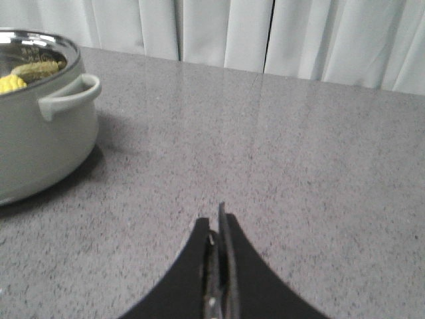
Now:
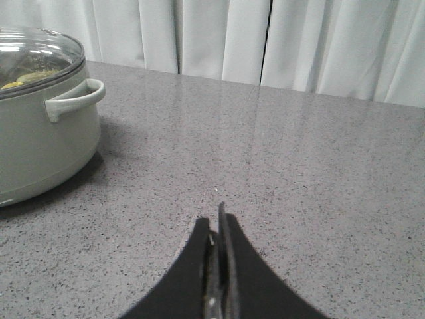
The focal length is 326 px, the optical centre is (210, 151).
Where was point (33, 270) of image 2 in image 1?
[31, 273]
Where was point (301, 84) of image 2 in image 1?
[306, 72]
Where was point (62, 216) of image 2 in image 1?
[60, 215]
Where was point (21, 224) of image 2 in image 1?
[19, 223]
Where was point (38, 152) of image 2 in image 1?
[34, 151]
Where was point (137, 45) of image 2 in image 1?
[136, 31]
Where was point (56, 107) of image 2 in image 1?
[50, 106]
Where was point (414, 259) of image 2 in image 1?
[420, 260]
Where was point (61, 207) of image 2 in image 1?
[59, 206]
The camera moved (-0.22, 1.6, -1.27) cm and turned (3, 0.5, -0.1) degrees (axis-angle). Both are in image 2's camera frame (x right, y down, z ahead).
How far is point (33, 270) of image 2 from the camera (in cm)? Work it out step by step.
Same point in image 1: (31, 273)
Lens distortion: small
With the camera's turn undone = (31, 273) rotated by (-3, -0.5, 0.1) degrees = (23, 293)
Shift in y = 293 - 270 = 23 px
Pixels from centre = 293 - 151 = 142 px
Depth = (focal length * move down - pixels from centre * move ahead) / shift = (326 * 1.6 - 142 * (-1.27)) / 23 = (521.6 - (-180.34)) / 23 = 701.94 / 23 = 30.5 cm
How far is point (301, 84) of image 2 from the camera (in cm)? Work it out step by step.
Same point in image 1: (306, 72)
Lens distortion: small
With the camera's turn undone = (306, 72) rotated by (-3, -0.5, 0.1) degrees = (302, 90)
Shift in y = 90 - 84 = 6 px, too small to triangulate
Estimated depth: about 73.0 cm
